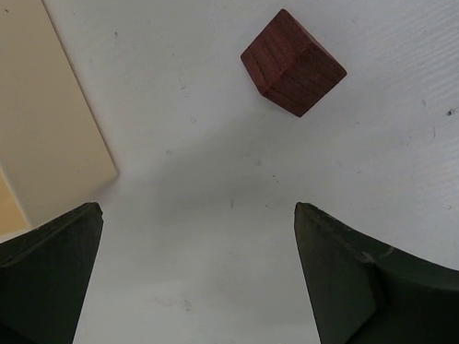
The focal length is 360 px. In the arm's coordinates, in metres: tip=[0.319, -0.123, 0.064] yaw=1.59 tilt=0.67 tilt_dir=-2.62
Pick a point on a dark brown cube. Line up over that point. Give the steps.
Dark brown cube: at (291, 69)
Going straight down, the gripper lands at: (232, 174)
Offset right in the image ≈ 0.032 m
Offset up in the image ≈ 0.055 m
Image right, in the arm's axes = (cos(yaw), sin(yaw)) = (cos(1.59), sin(1.59)) = (-0.019, 1.000)
Image up, in the arm's axes = (-sin(yaw), cos(yaw)) = (-1.000, -0.019)
Move = offset right × image right + offset up × image up = 0.032 × (-0.019, 1.000) + 0.055 × (-1.000, -0.019) = (-0.056, 0.031) m
Goal = tip + move = (0.319, -0.123) + (-0.056, 0.031) = (0.263, -0.092) m
Distance to move = √((-0.056)² + 0.031²) = 0.064 m
Lined up already (within 0.02 m)? 0.064 ≥ 0.02, so no
